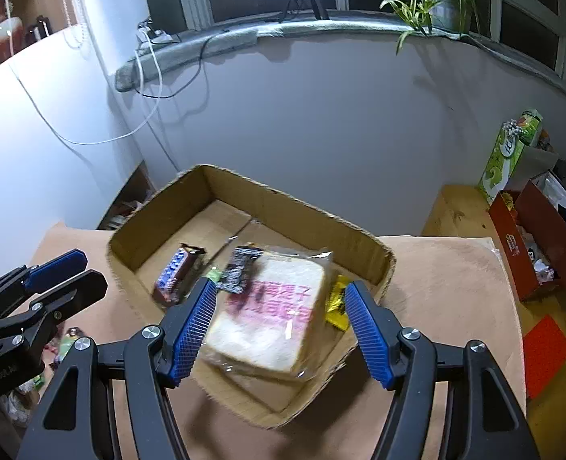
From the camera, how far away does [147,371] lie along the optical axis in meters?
0.054

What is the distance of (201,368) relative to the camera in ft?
0.554

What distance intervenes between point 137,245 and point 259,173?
1.634 feet

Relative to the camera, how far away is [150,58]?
0.448m

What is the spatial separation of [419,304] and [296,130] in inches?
20.15

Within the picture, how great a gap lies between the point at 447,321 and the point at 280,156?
0.576m

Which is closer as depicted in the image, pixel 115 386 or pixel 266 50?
pixel 115 386

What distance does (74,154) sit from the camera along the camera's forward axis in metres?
0.440

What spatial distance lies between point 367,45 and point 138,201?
2.803 feet

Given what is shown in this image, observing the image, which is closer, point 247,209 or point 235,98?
point 247,209

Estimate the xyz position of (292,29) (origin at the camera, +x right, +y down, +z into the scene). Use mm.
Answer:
(21, -416, 392)

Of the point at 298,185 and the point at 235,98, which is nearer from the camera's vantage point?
the point at 235,98

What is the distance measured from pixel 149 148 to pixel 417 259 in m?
0.782

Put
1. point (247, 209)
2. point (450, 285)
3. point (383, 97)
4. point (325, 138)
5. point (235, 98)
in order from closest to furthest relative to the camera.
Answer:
point (450, 285), point (247, 209), point (383, 97), point (235, 98), point (325, 138)

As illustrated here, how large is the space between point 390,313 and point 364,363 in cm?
14.1

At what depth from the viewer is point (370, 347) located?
0.080 meters

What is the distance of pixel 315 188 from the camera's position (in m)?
0.733

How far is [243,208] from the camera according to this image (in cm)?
30.7

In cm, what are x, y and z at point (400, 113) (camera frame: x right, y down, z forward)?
(29.0, -28.2, 51.0)

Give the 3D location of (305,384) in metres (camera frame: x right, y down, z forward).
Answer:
(0.019, 0.130, 0.179)

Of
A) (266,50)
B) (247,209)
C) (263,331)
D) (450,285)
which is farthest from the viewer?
(266,50)

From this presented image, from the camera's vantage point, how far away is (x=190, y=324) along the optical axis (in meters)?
0.081

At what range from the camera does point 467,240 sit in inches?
9.63
